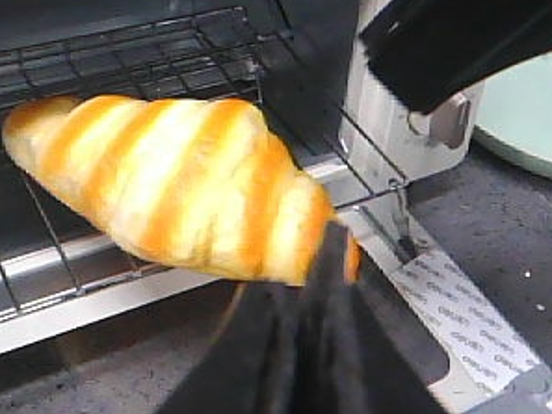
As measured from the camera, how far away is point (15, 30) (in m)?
0.529

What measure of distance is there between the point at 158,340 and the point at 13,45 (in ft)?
0.685

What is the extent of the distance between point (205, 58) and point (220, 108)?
0.646ft

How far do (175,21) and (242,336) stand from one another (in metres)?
0.493

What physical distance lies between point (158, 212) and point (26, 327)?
8.7cm

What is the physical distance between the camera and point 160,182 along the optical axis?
1.144ft

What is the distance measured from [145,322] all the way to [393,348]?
0.354 meters

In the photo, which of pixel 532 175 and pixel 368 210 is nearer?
pixel 368 210

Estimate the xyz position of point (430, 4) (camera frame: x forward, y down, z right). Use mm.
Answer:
(250, -57, 43)

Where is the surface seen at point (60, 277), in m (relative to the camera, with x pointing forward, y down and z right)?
(0.409, 0.031, -0.095)

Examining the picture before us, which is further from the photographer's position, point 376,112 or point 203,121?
point 376,112

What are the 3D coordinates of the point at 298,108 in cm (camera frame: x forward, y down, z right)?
(50.4, -5.5, 1.2)

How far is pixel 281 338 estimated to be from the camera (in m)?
0.108

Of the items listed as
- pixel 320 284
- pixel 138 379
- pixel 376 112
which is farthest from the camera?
pixel 376 112

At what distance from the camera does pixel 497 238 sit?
0.506 metres

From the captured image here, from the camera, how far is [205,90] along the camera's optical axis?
1.773 feet

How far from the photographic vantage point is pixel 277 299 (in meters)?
0.116

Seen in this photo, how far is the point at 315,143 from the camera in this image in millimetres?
493

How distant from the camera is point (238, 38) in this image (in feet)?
1.780

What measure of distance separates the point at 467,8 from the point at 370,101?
20.0cm

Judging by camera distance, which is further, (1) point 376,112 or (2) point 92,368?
(1) point 376,112

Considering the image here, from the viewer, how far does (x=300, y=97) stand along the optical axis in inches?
19.62

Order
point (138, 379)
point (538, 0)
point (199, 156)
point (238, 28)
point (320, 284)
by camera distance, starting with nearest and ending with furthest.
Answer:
1. point (320, 284)
2. point (538, 0)
3. point (199, 156)
4. point (138, 379)
5. point (238, 28)
